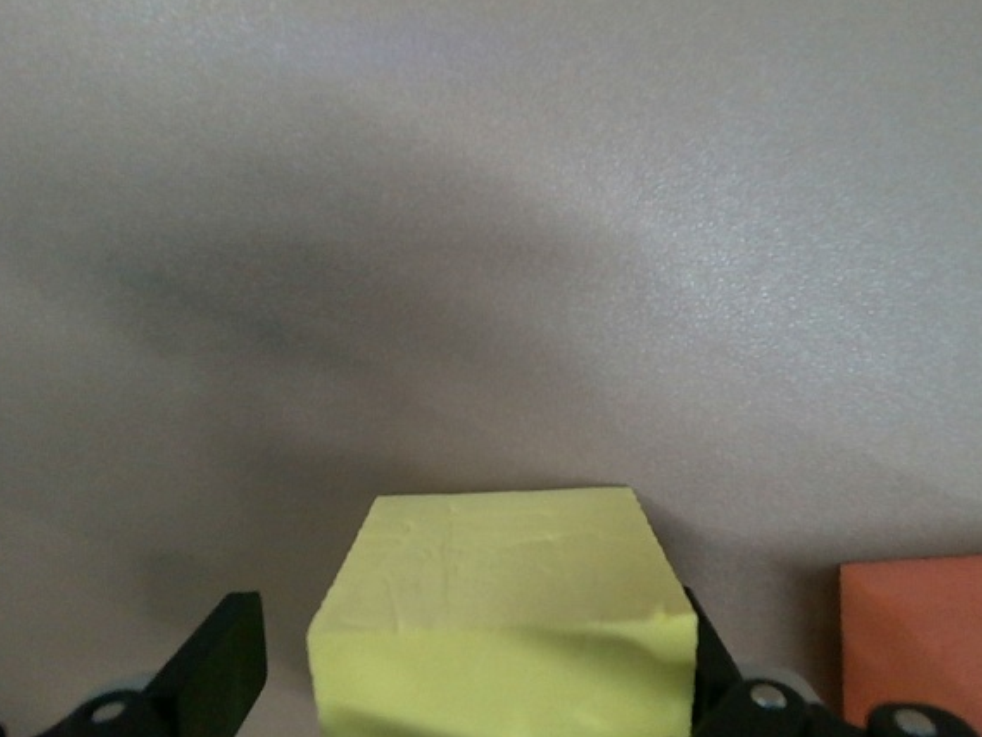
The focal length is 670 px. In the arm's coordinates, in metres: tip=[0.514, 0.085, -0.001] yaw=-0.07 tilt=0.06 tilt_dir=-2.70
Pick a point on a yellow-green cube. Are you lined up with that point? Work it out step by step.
Yellow-green cube: at (494, 579)
Where the gripper would land: (462, 598)
Gap right in the picture ≈ 0.010 m
Gap up in the picture ≈ 0.025 m
Picture right, in the arm's axes = (cos(yaw), sin(yaw)) = (cos(-0.07), sin(-0.07)) = (0.998, -0.070)
Picture up, in the arm's axes = (-sin(yaw), cos(yaw)) = (0.070, 0.998)
Move = gap right × picture right + gap up × picture up = 0.010 × (0.998, -0.070) + 0.025 × (0.070, 0.998) = (0.012, 0.024) m
New position = tip + move = (0.514, 0.085) + (0.012, 0.024) = (0.526, 0.109) m
Length of the move = √(0.012² + 0.024²) = 0.027 m
Lined up (within 0.02 m)? 0.027 ≥ 0.02, so no
